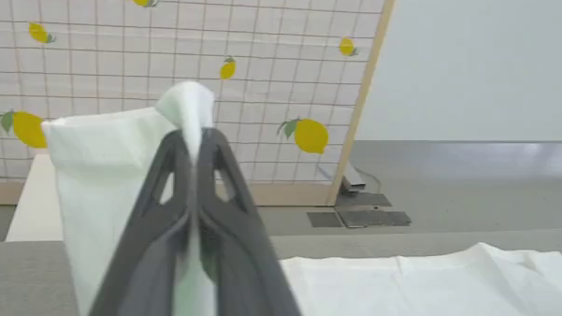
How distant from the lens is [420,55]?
123.3 centimetres

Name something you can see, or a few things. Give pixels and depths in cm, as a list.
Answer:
- tiled wall (47, 25): 75.4 cm

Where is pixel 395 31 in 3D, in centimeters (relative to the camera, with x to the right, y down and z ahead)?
(26.9, -30.9, 117.2)

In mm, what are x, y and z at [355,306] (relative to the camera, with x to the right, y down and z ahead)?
(67, 139, 474)

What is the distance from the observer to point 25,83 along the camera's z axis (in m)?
0.81

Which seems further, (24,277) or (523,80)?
(523,80)

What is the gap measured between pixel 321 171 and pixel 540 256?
0.58 meters

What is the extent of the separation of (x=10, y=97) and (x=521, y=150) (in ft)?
4.94

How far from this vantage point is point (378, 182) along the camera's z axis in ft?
4.39

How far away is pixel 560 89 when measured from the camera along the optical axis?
1420mm

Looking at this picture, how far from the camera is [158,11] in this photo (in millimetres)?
801

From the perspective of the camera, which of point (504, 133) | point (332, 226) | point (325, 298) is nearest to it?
point (325, 298)

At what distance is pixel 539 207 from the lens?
4.532 feet

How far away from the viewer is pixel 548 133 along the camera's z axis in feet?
4.95

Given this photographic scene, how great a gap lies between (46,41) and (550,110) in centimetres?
136.1

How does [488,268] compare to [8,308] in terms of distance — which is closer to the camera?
[8,308]

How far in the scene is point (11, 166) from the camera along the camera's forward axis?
0.90 meters

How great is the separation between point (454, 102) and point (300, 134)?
0.53m
